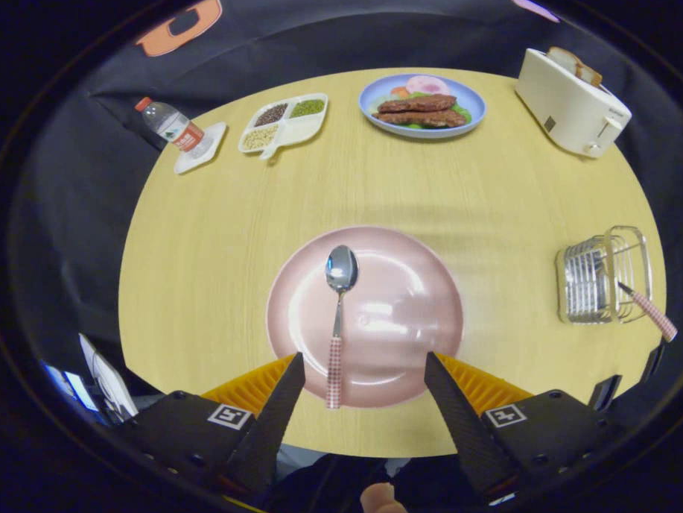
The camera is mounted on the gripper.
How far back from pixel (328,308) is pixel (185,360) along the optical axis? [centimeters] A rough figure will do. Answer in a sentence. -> The difference in camera distance, pixel (185,360) minus pixel (328,308), is 4 cm.
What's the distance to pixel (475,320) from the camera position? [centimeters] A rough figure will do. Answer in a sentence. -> Looking through the camera, pixel (475,320) is about 22 cm away.
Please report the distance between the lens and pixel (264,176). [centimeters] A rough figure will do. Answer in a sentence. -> The distance from the camera to pixel (264,176) is 34 cm.
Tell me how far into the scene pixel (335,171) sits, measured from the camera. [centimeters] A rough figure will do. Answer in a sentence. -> The distance between the lens and pixel (335,171) is 31 cm.
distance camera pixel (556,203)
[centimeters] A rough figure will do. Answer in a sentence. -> The estimated depth of pixel (556,203) from the camera is 22 cm.
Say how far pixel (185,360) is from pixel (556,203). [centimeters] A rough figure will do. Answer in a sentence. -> The real-world distance between pixel (185,360) and pixel (556,203) is approximately 63 cm.
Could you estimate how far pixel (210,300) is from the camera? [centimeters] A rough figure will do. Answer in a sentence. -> Pixel (210,300) lies at roughly 31 cm from the camera.
